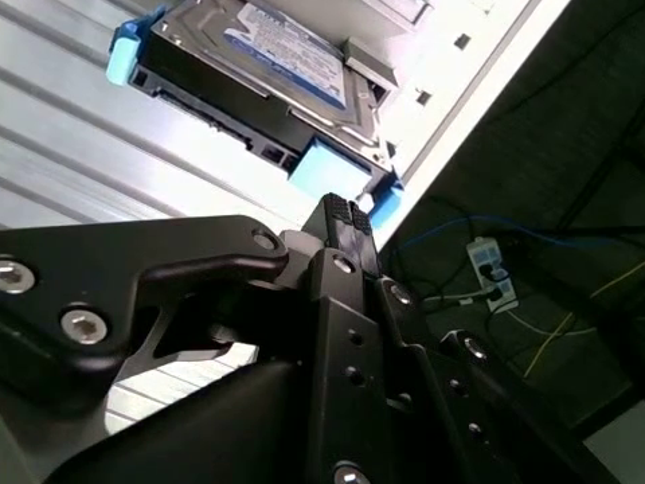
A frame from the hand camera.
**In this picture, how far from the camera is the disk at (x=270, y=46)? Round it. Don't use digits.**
twenty-four centimetres

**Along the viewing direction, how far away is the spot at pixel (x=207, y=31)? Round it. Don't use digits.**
twenty-one centimetres

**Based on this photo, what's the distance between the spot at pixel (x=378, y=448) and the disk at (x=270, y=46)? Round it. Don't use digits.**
twenty-one centimetres

